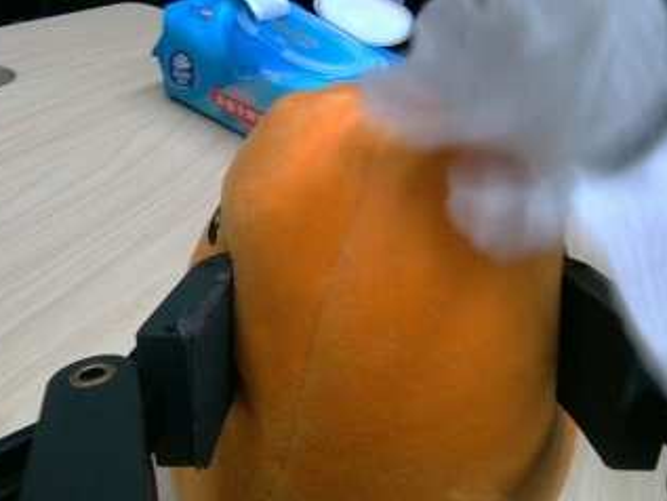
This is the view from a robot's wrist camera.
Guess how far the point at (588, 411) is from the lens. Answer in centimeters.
8 cm or so.
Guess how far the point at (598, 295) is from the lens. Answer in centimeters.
8 cm or so.
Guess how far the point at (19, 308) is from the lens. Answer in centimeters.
21 cm or so.
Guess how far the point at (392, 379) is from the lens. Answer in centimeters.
7 cm or so.
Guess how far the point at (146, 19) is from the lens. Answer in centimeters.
51 cm or so.
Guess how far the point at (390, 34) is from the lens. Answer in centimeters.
36 cm or so.
